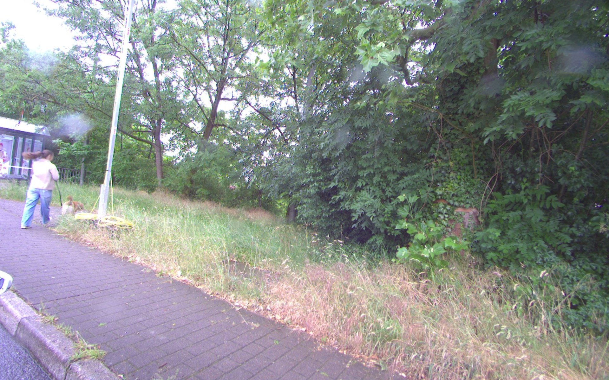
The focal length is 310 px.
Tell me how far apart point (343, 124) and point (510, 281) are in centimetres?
273

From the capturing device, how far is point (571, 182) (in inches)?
132

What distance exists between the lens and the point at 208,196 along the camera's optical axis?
16356mm

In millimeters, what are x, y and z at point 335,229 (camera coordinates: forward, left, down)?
(6318, -600, 604)

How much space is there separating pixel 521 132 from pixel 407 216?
5.18 feet

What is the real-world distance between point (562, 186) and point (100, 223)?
6.92 metres

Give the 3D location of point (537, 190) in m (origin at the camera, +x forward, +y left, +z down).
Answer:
(3.57, -2.64, -0.09)

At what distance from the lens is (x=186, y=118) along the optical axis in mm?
17144

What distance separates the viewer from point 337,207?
5976 millimetres

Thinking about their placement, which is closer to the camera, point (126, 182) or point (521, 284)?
point (521, 284)

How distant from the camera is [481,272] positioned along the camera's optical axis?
3948mm

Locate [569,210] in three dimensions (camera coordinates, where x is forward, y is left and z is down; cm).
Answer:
(356, -300, 13)

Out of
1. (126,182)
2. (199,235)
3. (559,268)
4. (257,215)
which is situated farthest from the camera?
(126,182)

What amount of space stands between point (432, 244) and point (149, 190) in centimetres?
1488

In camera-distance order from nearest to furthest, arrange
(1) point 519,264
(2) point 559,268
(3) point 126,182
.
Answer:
(2) point 559,268 → (1) point 519,264 → (3) point 126,182

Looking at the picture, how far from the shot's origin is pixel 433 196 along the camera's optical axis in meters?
4.16

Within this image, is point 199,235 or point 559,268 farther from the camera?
point 199,235

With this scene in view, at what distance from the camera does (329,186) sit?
5.36 m

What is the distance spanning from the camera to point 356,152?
14.8ft

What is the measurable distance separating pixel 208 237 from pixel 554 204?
586 centimetres

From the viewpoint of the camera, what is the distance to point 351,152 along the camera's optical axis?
5331 mm

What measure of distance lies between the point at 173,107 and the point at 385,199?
416 inches

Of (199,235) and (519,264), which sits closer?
(519,264)
